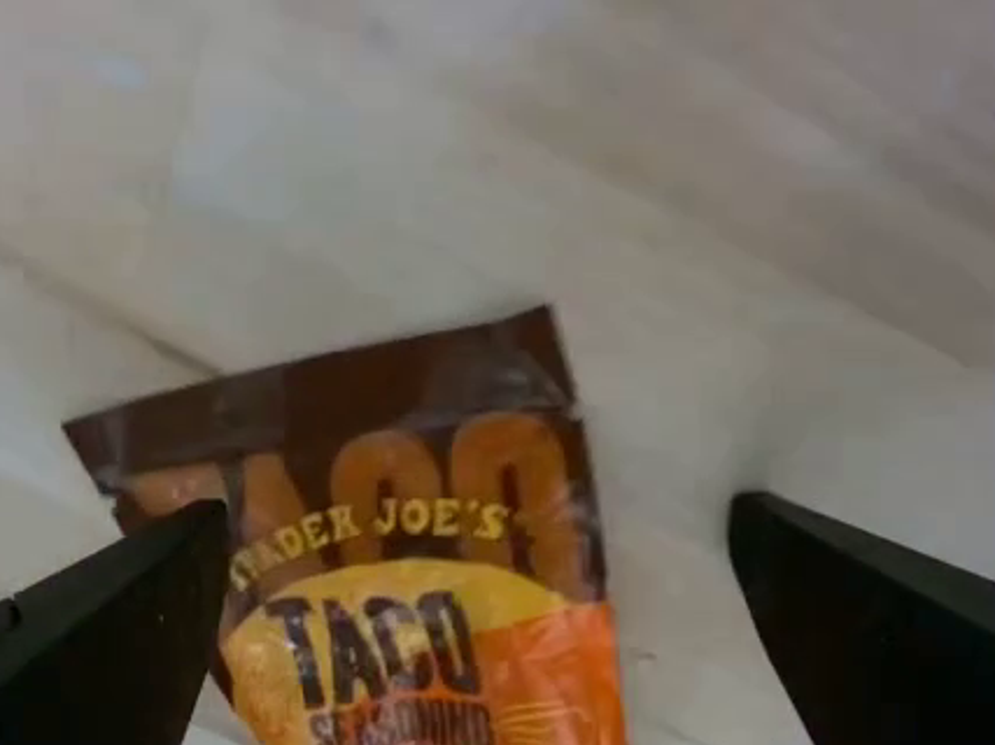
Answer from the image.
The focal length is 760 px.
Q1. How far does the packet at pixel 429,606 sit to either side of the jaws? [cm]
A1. I'd say 1.1 centimetres left.

